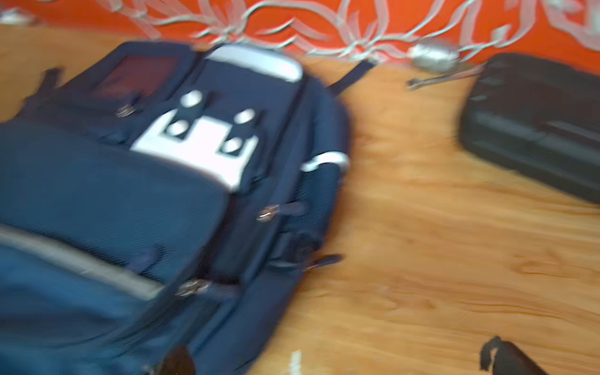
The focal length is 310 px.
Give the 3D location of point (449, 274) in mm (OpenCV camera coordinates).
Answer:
(151, 82, 297)

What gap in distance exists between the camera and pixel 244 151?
0.319 meters

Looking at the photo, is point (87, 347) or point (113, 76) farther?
point (113, 76)

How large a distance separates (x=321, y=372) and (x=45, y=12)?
79.7 cm

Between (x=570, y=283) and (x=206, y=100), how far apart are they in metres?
0.416

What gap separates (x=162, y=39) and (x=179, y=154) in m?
0.415

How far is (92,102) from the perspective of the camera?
0.390 meters

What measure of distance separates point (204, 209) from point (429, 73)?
0.374 metres

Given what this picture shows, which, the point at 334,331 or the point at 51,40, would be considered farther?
the point at 51,40

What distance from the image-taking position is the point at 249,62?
0.393 metres

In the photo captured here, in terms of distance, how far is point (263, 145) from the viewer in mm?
328

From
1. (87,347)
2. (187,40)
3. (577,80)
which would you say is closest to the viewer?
(87,347)

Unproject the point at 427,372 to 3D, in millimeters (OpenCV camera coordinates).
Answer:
(110, 149, 258)

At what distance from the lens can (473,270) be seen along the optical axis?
295 millimetres

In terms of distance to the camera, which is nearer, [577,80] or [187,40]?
[577,80]

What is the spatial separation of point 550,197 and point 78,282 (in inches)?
17.34

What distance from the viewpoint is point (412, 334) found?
0.276 m

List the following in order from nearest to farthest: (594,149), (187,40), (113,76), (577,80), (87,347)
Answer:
1. (87,347)
2. (594,149)
3. (577,80)
4. (113,76)
5. (187,40)

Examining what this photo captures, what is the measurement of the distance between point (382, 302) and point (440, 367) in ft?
0.227

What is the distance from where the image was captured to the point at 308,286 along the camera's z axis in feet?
1.037

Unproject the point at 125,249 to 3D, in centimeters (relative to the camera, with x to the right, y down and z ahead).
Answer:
(-12.6, 4.2, 25.1)

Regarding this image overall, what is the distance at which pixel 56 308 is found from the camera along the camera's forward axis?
230 millimetres

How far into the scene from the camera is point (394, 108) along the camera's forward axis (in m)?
0.427
